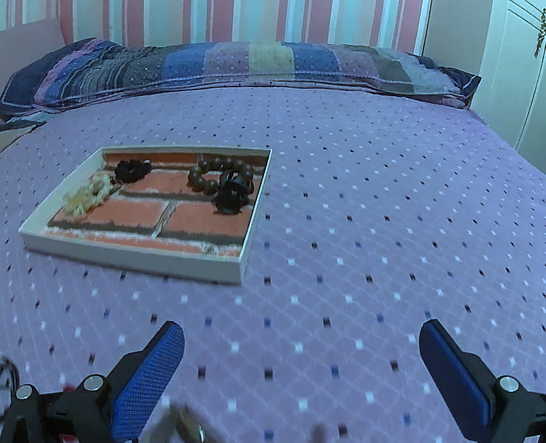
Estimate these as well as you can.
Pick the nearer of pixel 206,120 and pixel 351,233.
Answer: Pixel 351,233
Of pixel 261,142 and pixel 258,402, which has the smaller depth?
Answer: Pixel 258,402
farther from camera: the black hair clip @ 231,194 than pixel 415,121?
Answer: No
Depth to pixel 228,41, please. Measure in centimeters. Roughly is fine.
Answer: Approx. 138 centimetres
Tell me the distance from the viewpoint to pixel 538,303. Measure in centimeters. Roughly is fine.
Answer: Approx. 23 centimetres
